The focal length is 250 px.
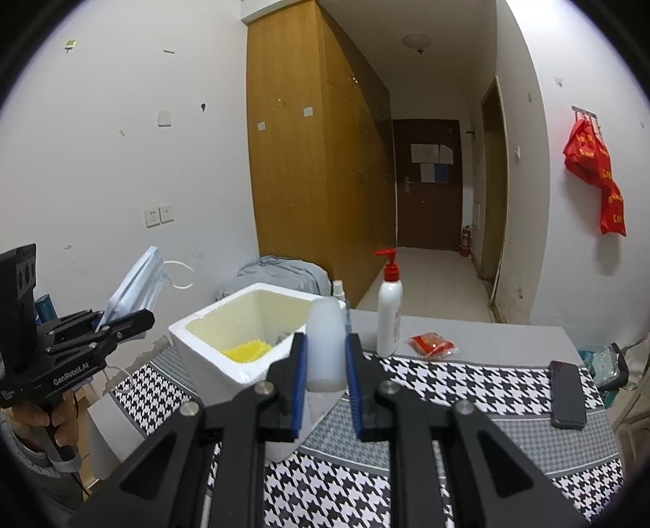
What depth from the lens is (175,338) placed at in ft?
0.87

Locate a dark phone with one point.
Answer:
(568, 396)

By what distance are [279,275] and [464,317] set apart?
1547 millimetres

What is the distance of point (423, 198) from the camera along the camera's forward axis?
3482mm

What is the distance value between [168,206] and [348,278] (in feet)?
4.53

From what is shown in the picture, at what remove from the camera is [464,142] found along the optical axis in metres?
2.87

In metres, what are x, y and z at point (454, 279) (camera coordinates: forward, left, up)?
(2.607, -1.486, -0.031)

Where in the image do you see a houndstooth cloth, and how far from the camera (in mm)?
[447,390], 344 mm

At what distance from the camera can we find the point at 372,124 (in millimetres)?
2245

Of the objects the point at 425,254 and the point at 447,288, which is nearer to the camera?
the point at 447,288

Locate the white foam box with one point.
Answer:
[211,345]

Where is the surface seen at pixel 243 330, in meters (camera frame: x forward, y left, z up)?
(0.377, 0.132, -0.085)

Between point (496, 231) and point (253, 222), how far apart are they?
2442mm

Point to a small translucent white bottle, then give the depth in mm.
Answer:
(325, 345), 118 mm

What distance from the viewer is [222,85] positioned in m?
1.18

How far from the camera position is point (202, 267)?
1.35 meters

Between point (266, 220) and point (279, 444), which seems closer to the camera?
point (279, 444)

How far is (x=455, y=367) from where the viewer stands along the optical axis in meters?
0.39

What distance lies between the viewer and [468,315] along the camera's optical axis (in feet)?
6.14

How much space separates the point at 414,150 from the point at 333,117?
2435mm

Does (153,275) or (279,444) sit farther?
(279,444)

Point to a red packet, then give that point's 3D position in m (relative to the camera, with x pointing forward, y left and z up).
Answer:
[433,345], at (0.424, -0.202, -0.130)

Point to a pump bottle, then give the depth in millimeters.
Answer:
(389,309), 410 millimeters
